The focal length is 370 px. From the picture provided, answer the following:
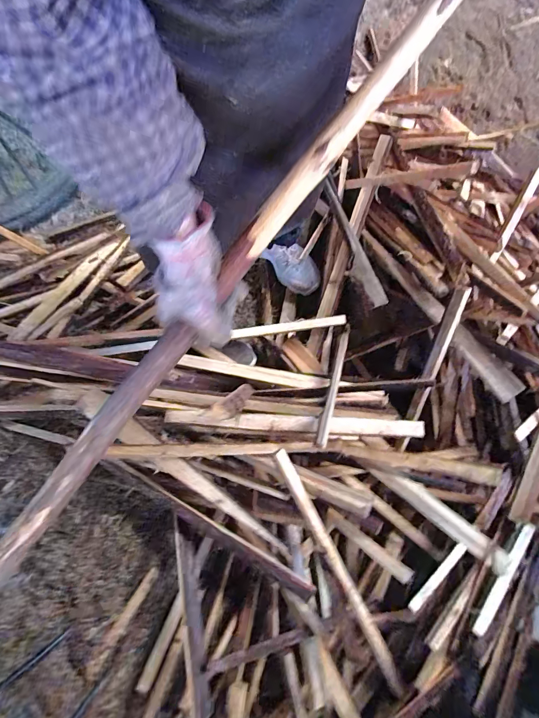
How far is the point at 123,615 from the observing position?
0.72 m

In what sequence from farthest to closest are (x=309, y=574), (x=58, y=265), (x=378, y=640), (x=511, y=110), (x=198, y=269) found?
(x=511, y=110) > (x=58, y=265) > (x=309, y=574) > (x=378, y=640) > (x=198, y=269)

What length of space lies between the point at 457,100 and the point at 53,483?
60.84 inches

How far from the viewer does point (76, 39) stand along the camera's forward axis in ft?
0.70

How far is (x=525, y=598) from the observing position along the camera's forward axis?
0.62 meters

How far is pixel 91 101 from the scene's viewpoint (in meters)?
0.24

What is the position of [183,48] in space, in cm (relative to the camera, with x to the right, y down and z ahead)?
(-7.9, -28.7, 34.1)

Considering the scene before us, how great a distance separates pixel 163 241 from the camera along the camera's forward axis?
12.82 inches

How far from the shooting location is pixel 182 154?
30.8 centimetres

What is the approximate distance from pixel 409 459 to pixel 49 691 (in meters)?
0.78

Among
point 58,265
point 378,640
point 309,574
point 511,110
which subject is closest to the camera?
point 378,640

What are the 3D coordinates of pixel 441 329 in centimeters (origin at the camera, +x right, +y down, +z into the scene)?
(33.6, -5.8, 72.2)

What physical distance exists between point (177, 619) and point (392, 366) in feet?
2.32

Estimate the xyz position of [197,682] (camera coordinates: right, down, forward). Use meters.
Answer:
(-0.116, 0.524, 0.597)

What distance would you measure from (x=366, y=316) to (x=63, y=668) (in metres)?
0.94

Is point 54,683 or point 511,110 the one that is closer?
point 54,683

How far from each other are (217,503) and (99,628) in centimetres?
35.1

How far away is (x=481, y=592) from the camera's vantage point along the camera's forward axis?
635mm

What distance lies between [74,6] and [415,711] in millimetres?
920

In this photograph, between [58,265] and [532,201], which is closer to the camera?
[532,201]

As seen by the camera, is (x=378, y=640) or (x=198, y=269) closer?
(x=198, y=269)

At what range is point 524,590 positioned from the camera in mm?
637

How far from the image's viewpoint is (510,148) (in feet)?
3.73
